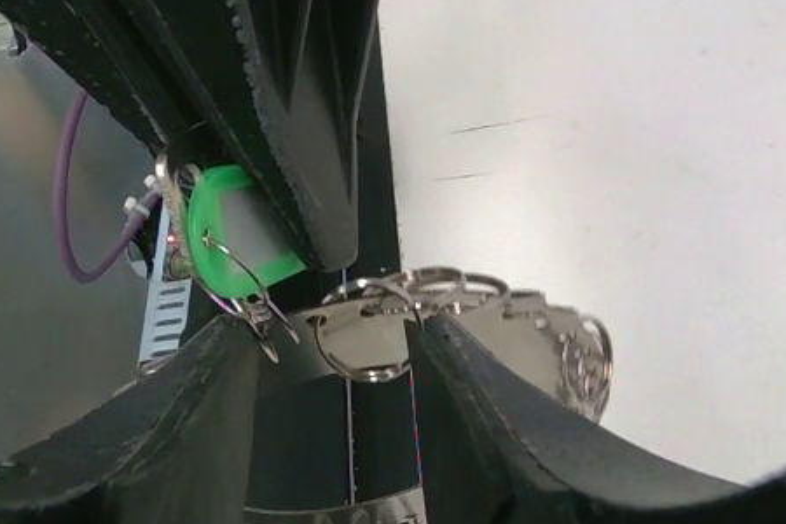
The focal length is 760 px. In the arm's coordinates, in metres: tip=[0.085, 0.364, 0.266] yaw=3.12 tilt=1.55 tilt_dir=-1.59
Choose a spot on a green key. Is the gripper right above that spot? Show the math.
Green key: pixel (227, 213)
Where the gripper would land: (345, 355)
Offset right in the picture ≈ -0.009 m
Offset up in the picture ≈ 0.004 m
Picture right, in the arm's axes = (cos(yaw), sin(yaw)) = (cos(3.12), sin(3.12)) = (-1.000, 0.022)
Picture up, in the arm's axes = (-sin(yaw), cos(yaw)) = (-0.022, -1.000)
Move = offset right × picture right + offset up × picture up = -0.009 × (-1.000, 0.022) + 0.004 × (-0.022, -1.000) = (0.009, -0.004) m
New position = tip + move = (0.085, 0.364) + (0.009, -0.004) = (0.094, 0.360) m
Distance to move = √(0.009² + (-0.004)²) = 0.010 m
Lined up (within 0.02 m)? 0.010 < 0.02, so yes
